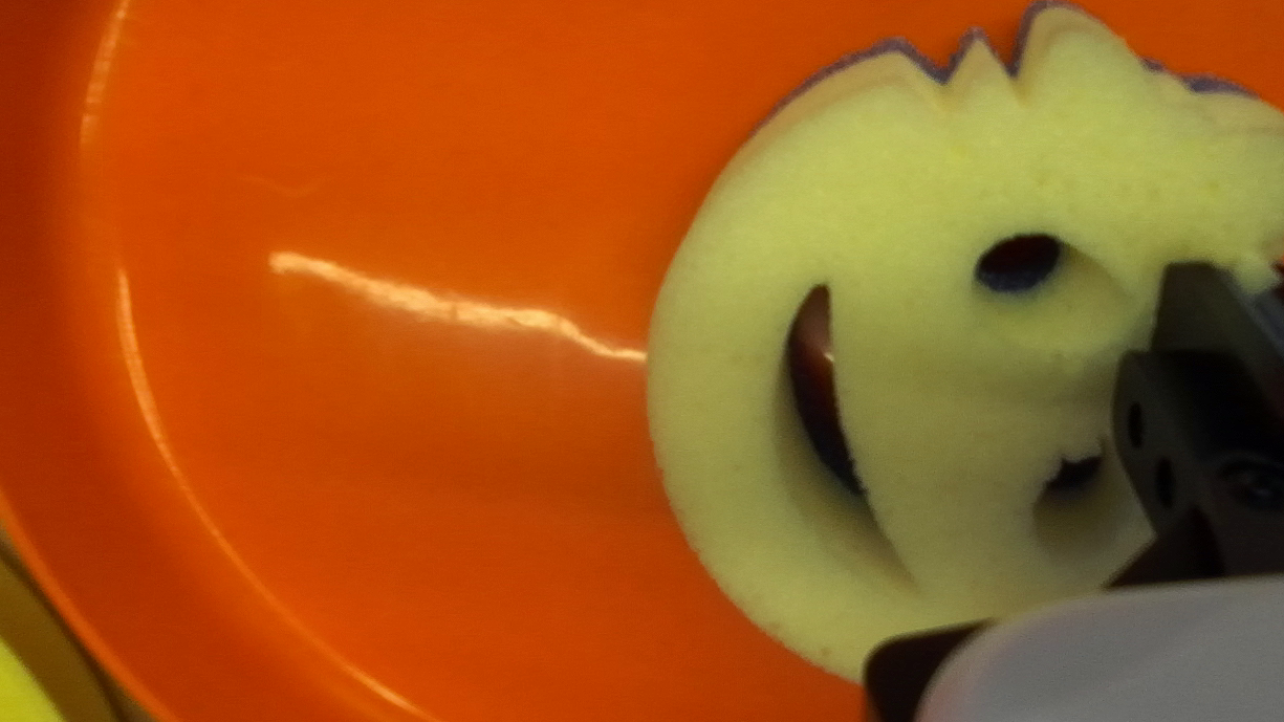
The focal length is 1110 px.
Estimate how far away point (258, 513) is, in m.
0.215
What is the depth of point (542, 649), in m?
0.226
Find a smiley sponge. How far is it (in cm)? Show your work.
Location: (952, 394)
Opposite edges: (785, 643), (1103, 24)
Span in the image = √((1103 - 785)² + (643 - 24)²) = 696 px
Real span ≈ 10.6 cm
Distance from the camera = focal length · real span / span in the image = 1110 · 10.6 / 696 = 16.9 cm
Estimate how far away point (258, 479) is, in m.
0.212
